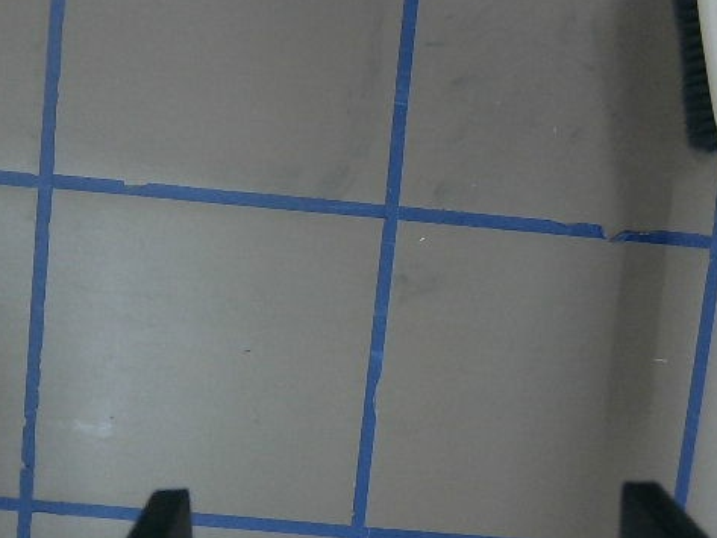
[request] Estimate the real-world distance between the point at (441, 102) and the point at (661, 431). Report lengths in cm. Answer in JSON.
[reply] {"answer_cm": 29.2}
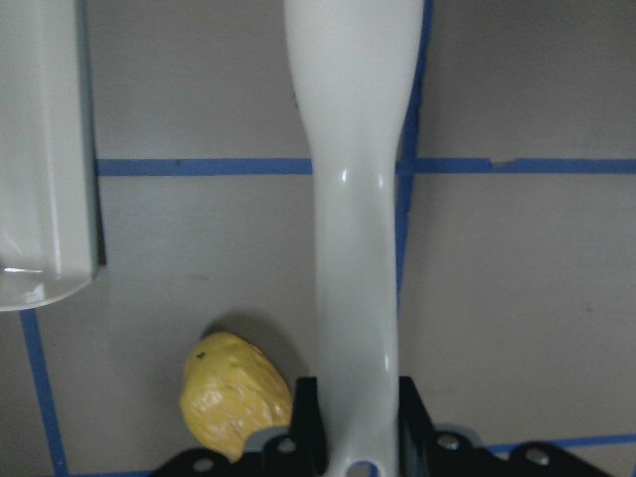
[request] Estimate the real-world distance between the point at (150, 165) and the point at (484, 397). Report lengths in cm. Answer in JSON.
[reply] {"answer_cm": 29.7}
